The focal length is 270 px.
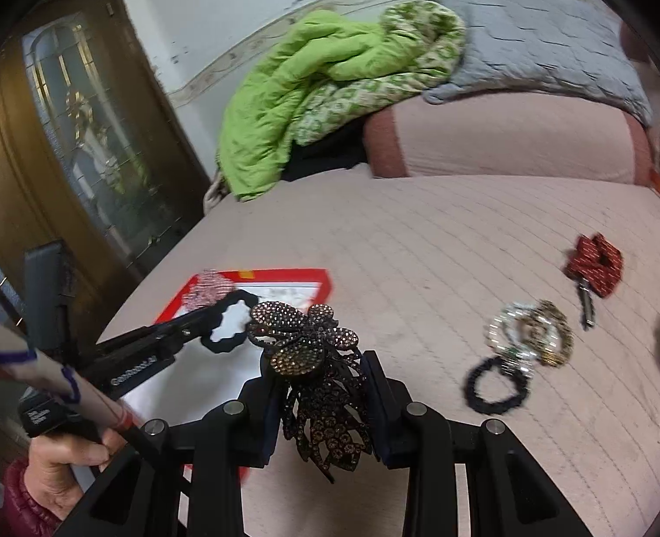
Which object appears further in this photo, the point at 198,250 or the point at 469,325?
the point at 198,250

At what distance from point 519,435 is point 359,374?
0.528 feet

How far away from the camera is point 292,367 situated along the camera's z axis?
9.1 cm

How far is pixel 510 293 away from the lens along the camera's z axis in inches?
9.61

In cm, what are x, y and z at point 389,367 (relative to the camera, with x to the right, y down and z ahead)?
(5.5, 9.0, 23.0)

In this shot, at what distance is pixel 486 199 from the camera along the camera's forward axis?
398 mm

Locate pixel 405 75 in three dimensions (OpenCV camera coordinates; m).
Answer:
(0.174, -0.446, 0.482)

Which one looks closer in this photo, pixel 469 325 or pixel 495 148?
pixel 469 325

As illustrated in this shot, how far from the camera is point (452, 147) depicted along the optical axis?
1.656 ft

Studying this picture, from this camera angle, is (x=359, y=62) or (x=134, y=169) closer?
(x=359, y=62)

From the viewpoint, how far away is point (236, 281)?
402 millimetres

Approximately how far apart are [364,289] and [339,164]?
0.475 meters

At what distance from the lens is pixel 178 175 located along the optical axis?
3.385 feet

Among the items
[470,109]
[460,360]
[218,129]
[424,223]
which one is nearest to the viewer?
[460,360]

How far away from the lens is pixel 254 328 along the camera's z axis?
11.2 cm

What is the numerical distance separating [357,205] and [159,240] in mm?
907

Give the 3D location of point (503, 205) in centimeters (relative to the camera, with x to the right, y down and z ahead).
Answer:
(28.9, -11.0, 37.1)

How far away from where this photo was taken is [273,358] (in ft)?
0.310

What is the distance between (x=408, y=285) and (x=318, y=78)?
2.121ft

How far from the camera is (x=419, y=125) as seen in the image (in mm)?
516

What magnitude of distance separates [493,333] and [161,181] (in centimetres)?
124.3

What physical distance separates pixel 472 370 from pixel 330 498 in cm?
15.8

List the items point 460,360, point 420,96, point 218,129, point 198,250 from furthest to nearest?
point 218,129 → point 198,250 → point 420,96 → point 460,360
